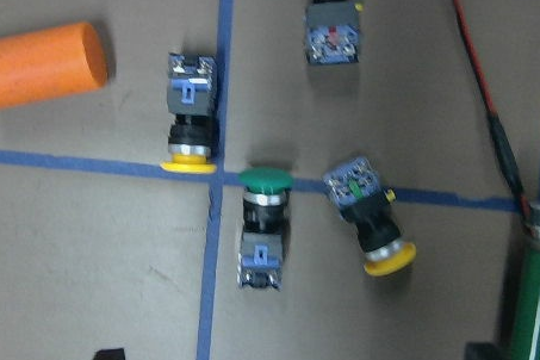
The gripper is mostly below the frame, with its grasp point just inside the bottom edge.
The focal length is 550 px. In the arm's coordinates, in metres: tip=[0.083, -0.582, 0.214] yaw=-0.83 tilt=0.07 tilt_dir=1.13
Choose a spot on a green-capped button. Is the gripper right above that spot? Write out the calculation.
Green-capped button: pixel (261, 181)
Going straight down, the gripper lands at: (276, 228)
Gap right in the image ≈ -0.011 m
Gap up in the image ≈ 0.033 m
Image right, in the arm's axes = (cos(yaw), sin(yaw)) = (cos(-0.83), sin(-0.83)) = (0.675, -0.738)
Image up, in the arm's axes = (-sin(yaw), cos(yaw)) = (0.738, 0.675)
Move = gap right × image right + gap up × image up = -0.011 × (0.675, -0.738) + 0.033 × (0.738, 0.675) = (0.017, 0.030) m
Target = tip + move = (0.083, -0.582) + (0.017, 0.030) = (0.100, -0.552) m
Distance to move = √(0.017² + 0.030²) = 0.034 m
Lined up (within 0.02 m)? 0.034 ≥ 0.02, so no
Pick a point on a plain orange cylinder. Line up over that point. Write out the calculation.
Plain orange cylinder: pixel (57, 62)
Going straight down, the gripper lands at: (276, 228)
Gap right in the image ≈ -0.141 m
Gap up in the image ≈ 0.114 m
Image right, in the arm's axes = (cos(yaw), sin(yaw)) = (cos(-0.83), sin(-0.83)) = (0.675, -0.738)
Image up, in the arm's axes = (-sin(yaw), cos(yaw)) = (0.738, 0.675)
Move = gap right × image right + gap up × image up = -0.141 × (0.675, -0.738) + 0.114 × (0.738, 0.675) = (-0.011, 0.181) m
Target = tip + move = (0.083, -0.582) + (-0.011, 0.181) = (0.072, -0.401) m
Distance to move = √((-0.011)² + 0.181²) = 0.181 m
Lined up already (within 0.02 m)? 0.181 ≥ 0.02, so no
